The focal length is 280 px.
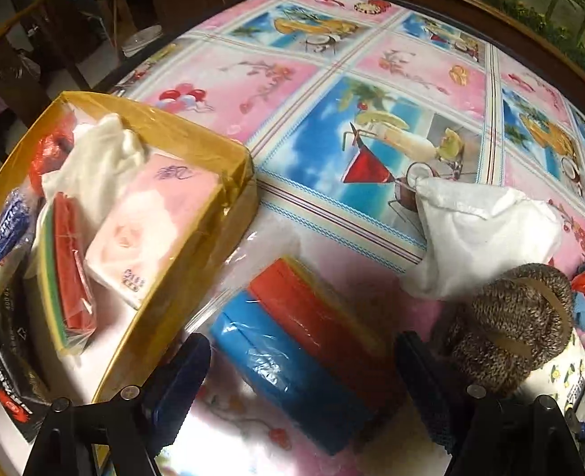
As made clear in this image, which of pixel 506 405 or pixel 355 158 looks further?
pixel 355 158

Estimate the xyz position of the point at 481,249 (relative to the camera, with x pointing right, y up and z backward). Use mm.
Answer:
(90, -4, -110)

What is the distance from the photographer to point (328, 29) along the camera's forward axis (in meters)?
0.19

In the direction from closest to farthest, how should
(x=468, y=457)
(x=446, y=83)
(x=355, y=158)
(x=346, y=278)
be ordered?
(x=468, y=457) < (x=346, y=278) < (x=355, y=158) < (x=446, y=83)

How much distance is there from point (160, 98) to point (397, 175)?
155 mm

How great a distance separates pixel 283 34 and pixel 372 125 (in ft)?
0.43

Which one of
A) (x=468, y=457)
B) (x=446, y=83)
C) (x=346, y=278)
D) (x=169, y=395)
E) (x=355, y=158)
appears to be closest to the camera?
(x=468, y=457)

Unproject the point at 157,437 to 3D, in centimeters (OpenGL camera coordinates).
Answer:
(-4.0, -5.7, -5.7)

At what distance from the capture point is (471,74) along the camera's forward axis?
177 mm

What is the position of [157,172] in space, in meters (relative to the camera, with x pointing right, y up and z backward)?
(-0.065, 0.033, -0.119)

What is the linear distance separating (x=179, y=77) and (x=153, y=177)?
9.6 cm

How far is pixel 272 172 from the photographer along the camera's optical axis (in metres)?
0.13

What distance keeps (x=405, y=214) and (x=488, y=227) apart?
0.05 metres

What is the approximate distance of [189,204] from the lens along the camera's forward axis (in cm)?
11.1

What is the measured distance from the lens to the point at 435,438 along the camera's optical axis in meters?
0.06

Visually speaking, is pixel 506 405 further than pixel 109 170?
No

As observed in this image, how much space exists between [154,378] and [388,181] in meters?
0.13

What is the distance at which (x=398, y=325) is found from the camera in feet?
0.34

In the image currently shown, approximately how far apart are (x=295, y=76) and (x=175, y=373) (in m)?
0.18

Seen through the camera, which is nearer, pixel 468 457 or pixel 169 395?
pixel 468 457

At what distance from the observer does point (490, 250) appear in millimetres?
110

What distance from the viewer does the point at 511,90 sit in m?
0.17

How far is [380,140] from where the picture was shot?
0.14 m
